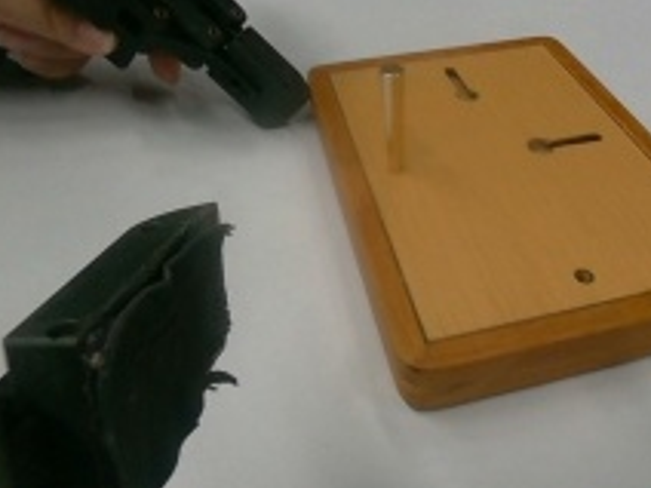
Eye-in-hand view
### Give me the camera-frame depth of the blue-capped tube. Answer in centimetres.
This photo doesn't show any blue-capped tube.

